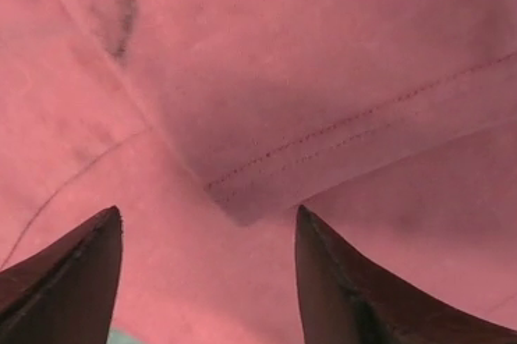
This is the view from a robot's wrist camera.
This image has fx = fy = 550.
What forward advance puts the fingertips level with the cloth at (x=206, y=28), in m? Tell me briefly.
The cloth at (x=206, y=28): 0.047 meters.

